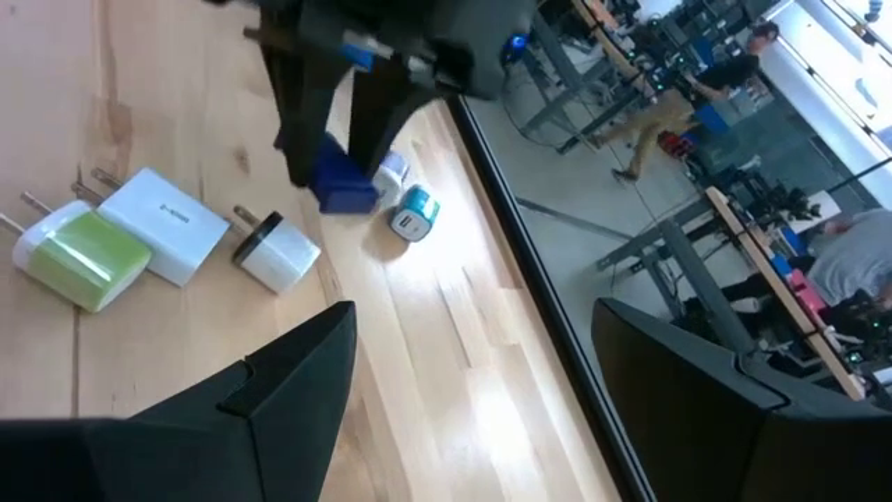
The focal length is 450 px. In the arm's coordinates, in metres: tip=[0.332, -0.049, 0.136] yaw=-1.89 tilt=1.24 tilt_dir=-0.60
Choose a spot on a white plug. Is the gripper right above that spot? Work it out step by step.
White plug: at (276, 253)
Going straight down, the gripper lands at: (247, 486)
Offset right in the picture ~ -0.028 m (measured parallel to the ground, though from here the point appears right of the landing spot)
Offset up in the picture ~ 0.100 m
Picture right, in the arm's axes = (cos(yaw), sin(yaw)) = (cos(-1.89), sin(-1.89)) = (-0.314, -0.949)
Picture up, in the arm's axes = (-sin(yaw), cos(yaw)) = (0.949, -0.314)
Move = offset right * picture right + offset up * picture up = -0.028 * (-0.314, -0.949) + 0.100 * (0.949, -0.314) = (0.104, -0.005) m
Target = tip + move = (0.332, -0.049) + (0.104, -0.005) = (0.436, -0.054) m
Distance to move = sqrt(0.104**2 + (-0.005)**2) = 0.104 m
Lined up (within 0.02 m)? 0.104 >= 0.02, so no
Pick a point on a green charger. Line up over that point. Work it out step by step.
Green charger: at (75, 251)
Going straight down, the gripper lands at: (247, 486)
Offset right in the picture ~ -0.099 m
Offset up in the picture ~ 0.055 m
Picture right, in the arm's axes = (cos(yaw), sin(yaw)) = (cos(-1.89), sin(-1.89)) = (-0.314, -0.949)
Picture up, in the arm's axes = (-sin(yaw), cos(yaw)) = (0.949, -0.314)
Move = offset right * picture right + offset up * picture up = -0.099 * (-0.314, -0.949) + 0.055 * (0.949, -0.314) = (0.083, 0.077) m
Target = tip + move = (0.332, -0.049) + (0.083, 0.077) = (0.415, 0.028) m
Distance to move = sqrt(0.083**2 + 0.077**2) = 0.113 m
Lined up to begin with (within 0.02 m)? 0.113 >= 0.02, so no
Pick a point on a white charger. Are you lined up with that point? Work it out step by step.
White charger: at (149, 208)
Going straight down, the gripper lands at: (247, 486)
Offset right in the picture ~ -0.088 m
Offset up in the picture ~ 0.093 m
Picture right, in the arm's axes = (cos(yaw), sin(yaw)) = (cos(-1.89), sin(-1.89)) = (-0.314, -0.949)
Picture up, in the arm's axes = (-sin(yaw), cos(yaw)) = (0.949, -0.314)
Move = offset right * picture right + offset up * picture up = -0.088 * (-0.314, -0.949) + 0.093 * (0.949, -0.314) = (0.116, 0.054) m
Target = tip + move = (0.332, -0.049) + (0.116, 0.054) = (0.448, 0.005) m
Distance to move = sqrt(0.116**2 + 0.054**2) = 0.128 m
Lined up (within 0.02 m)? 0.128 >= 0.02, so no
